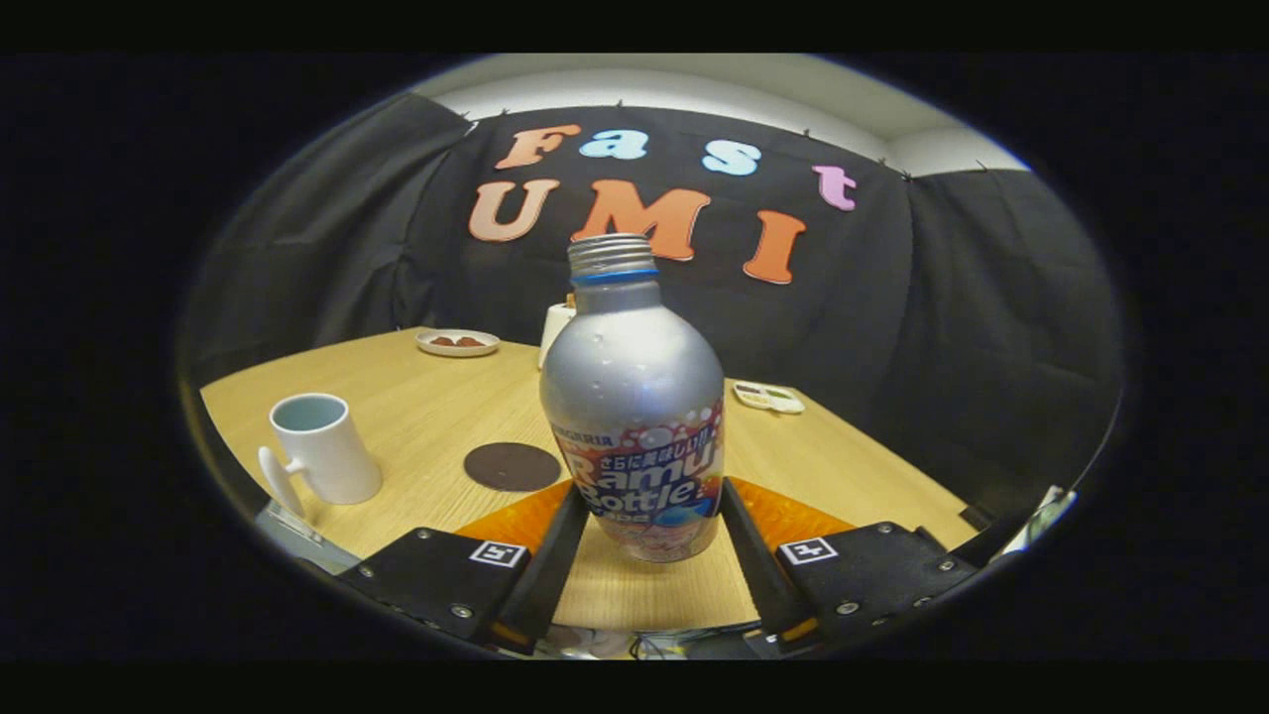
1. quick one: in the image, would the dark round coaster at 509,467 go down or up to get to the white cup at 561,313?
Up
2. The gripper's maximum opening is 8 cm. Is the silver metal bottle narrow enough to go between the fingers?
Yes
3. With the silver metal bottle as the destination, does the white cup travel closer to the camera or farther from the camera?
Closer
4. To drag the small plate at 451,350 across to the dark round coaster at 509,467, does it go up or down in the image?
Down
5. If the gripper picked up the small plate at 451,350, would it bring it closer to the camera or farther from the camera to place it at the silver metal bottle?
Closer
